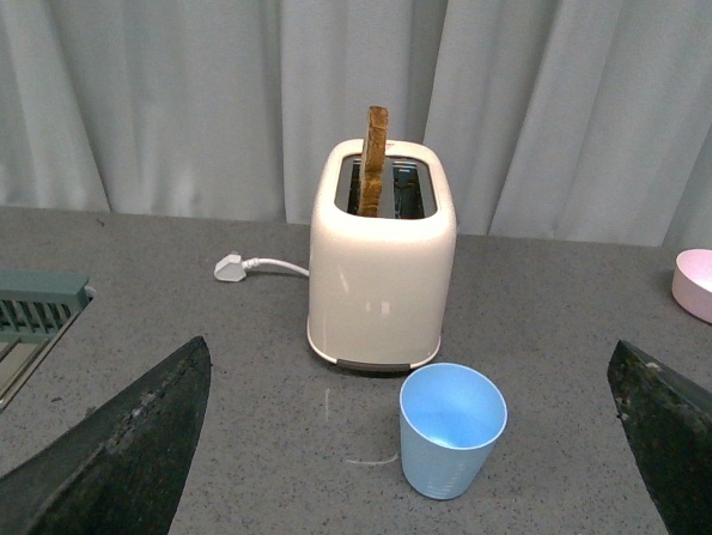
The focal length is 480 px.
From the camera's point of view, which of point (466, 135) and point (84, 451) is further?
point (466, 135)

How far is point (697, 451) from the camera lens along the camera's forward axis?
0.248 feet

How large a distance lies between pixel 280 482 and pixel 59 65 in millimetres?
588

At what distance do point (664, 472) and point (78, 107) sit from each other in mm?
757

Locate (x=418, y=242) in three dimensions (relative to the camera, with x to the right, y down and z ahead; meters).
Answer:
(0.052, -0.021, 0.395)

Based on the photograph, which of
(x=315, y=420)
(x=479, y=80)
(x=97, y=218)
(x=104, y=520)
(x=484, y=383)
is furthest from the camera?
(x=97, y=218)

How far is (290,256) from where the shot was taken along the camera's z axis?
657mm

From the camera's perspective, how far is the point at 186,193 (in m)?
0.721

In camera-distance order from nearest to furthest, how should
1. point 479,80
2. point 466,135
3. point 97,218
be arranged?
1. point 479,80
2. point 466,135
3. point 97,218

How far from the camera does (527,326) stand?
0.552 metres

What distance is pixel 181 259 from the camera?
0.643m

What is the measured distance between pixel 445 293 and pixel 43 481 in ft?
1.314

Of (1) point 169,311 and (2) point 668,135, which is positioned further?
(2) point 668,135

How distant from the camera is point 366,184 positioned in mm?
393

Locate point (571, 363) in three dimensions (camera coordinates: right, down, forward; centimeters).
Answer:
(23.0, 10.2, 50.4)

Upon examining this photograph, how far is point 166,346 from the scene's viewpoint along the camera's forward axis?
0.502m

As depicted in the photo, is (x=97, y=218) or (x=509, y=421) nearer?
(x=509, y=421)

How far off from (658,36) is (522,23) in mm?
162

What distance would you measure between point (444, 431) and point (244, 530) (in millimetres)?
177

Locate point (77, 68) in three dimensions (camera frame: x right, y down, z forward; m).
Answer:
(-0.368, -0.262, 0.629)

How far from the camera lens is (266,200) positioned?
721mm

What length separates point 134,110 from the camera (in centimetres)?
65.9

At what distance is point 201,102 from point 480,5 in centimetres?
36.8
